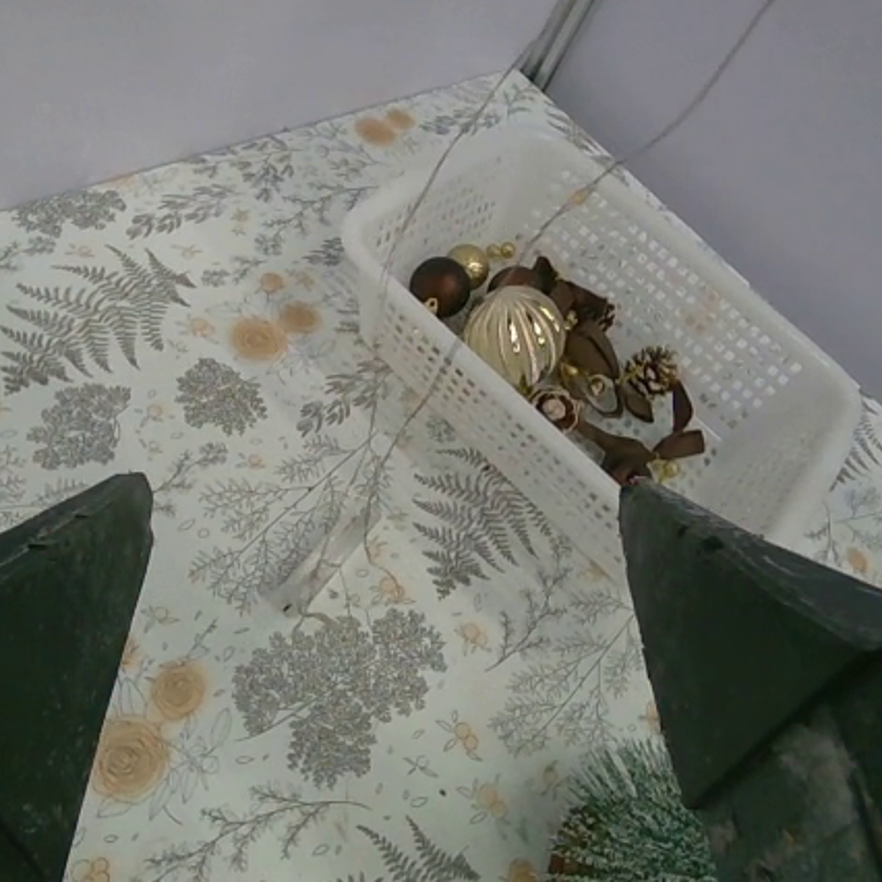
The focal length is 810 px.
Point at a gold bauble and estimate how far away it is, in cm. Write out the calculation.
Position in the image: (514, 328)
Edges: (486, 298), (554, 367)
Size in pixels = √((554 - 486)² + (367 - 298)²) = 97 px
Real size ≈ 7.0 cm
Depth = focal length · real size / size in pixels = 810 · 7.0 / 97 = 58.5 cm
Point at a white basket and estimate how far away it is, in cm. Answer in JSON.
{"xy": [775, 404], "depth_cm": 63.8}
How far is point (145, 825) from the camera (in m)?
0.393
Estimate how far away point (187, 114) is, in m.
0.630
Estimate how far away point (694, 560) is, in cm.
11.3
